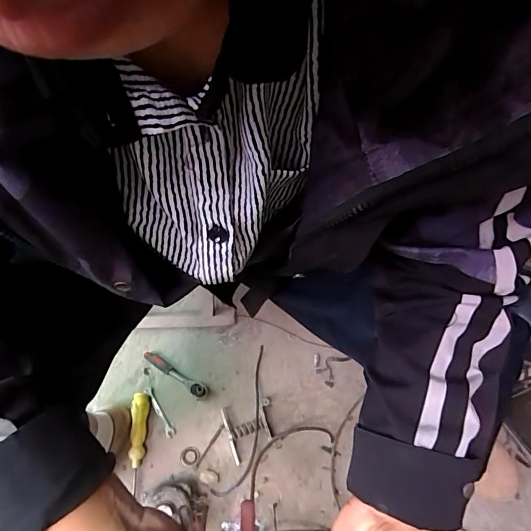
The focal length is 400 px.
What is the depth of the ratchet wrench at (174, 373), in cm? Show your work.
Edges: (146, 351), (206, 396)
True size across the view: about 14.7 cm
Apparent size = sqrt((206 - 146)^2 + (396 - 351)^2) = 75 px
Distance from the camera = focal length * true size / apparent size = 400 * 14.7 / 75 = 78.4 cm
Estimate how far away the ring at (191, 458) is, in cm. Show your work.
Edges: (190, 446), (190, 467)
True size across the view: about 3.8 cm
Apparent size = 467 - 446 = 21 px
Distance from the camera = focal length * true size / apparent size = 400 * 3.8 / 21 = 72.4 cm
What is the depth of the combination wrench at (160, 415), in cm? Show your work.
Edges: (149, 386), (172, 437)
True size across the view: about 10.7 cm
Apparent size = sqrt((172 - 149)^2 + (437 - 386)^2) = 56 px
Distance from the camera = focal length * true size / apparent size = 400 * 10.7 / 56 = 76.4 cm
